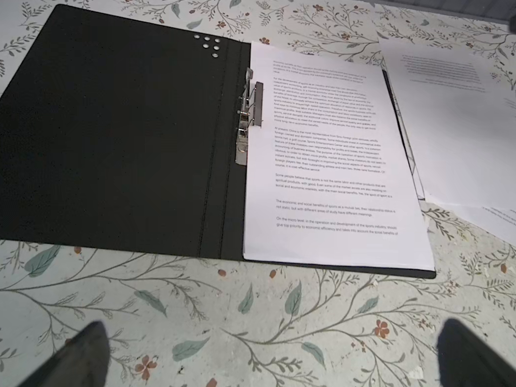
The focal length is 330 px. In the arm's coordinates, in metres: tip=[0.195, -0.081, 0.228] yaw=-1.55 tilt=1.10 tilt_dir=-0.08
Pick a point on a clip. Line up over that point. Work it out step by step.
Clip: pixel (248, 119)
Where the gripper would land: (216, 385)
Offset right in the image ≈ 0.017 m
Offset up in the image ≈ 0.258 m
Image right, in the arm's axes = (cos(yaw), sin(yaw)) = (cos(-1.55), sin(-1.55)) = (0.021, -1.000)
Image up, in the arm's axes = (-sin(yaw), cos(yaw)) = (1.000, 0.021)
Move = offset right × image right + offset up × image up = 0.017 × (0.021, -1.000) + 0.258 × (1.000, 0.021) = (0.258, -0.012) m
Goal = tip + move = (0.195, -0.081) + (0.258, -0.012) = (0.453, -0.093) m
Distance to move = √(0.258² + (-0.012)²) = 0.258 m
Already lined up (within 0.02 m)? 0.258 ≥ 0.02, so no
